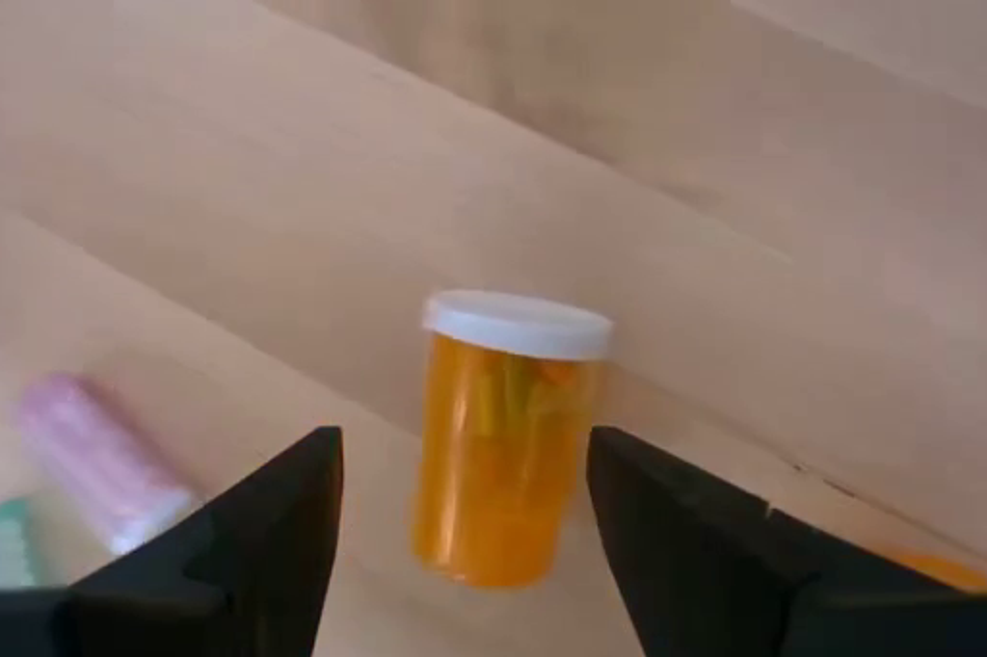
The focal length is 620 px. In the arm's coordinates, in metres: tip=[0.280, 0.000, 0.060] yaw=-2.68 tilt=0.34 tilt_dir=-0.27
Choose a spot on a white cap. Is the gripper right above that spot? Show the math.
White cap: at (519, 324)
Going straight down, the gripper lands at: (510, 411)
Gap right in the picture: about 0.002 m
Gap up in the picture: about 0.019 m
Picture right, in the arm's axes = (cos(yaw), sin(yaw)) = (cos(-2.68), sin(-2.68)) = (-0.895, -0.445)
Picture up, in the arm's axes = (-sin(yaw), cos(yaw)) = (0.445, -0.895)
Move = gap right * picture right + gap up * picture up = 0.002 * (-0.895, -0.445) + 0.019 * (0.445, -0.895) = (0.007, -0.018) m
Target = tip + move = (0.280, 0.000) + (0.007, -0.018) = (0.287, -0.018) m
Length of the move = sqrt(0.007^2 + (-0.018)^2) = 0.019 m
Lined up (within 0.02 m)? 0.019 < 0.02, so yes
